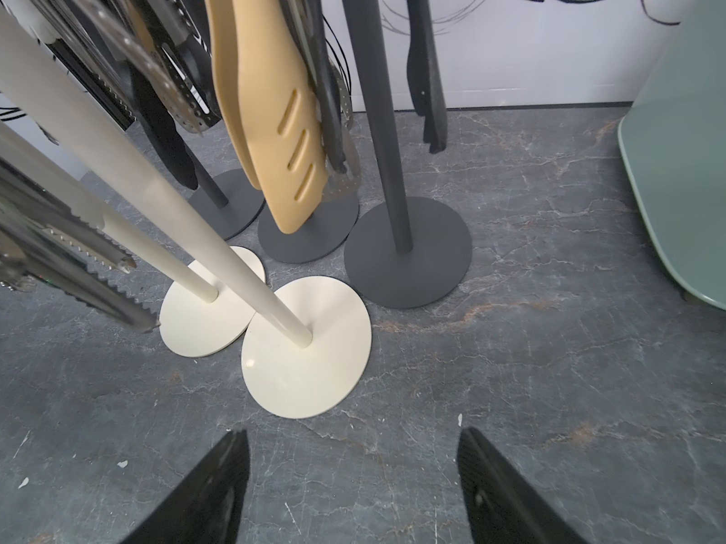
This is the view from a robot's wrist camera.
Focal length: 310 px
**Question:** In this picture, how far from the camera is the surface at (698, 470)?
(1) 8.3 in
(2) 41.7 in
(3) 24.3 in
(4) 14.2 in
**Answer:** (1)

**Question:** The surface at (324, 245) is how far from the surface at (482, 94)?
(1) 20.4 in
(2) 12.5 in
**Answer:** (2)

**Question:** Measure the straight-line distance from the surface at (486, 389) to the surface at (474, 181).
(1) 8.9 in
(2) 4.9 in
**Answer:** (1)

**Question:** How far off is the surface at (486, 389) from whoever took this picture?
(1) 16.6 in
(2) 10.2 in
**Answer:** (2)

